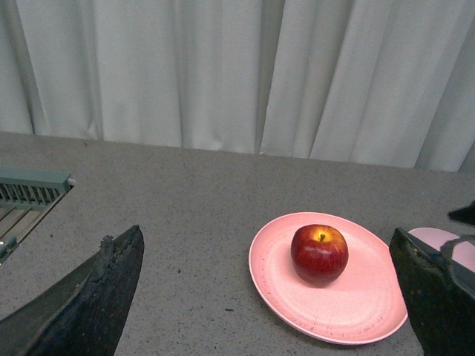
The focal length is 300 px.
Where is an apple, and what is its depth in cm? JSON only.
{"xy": [319, 248], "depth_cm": 38.6}
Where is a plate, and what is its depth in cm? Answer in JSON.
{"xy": [360, 309], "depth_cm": 39.4}
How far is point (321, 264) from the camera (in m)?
0.381
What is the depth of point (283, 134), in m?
0.720
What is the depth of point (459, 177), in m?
0.726
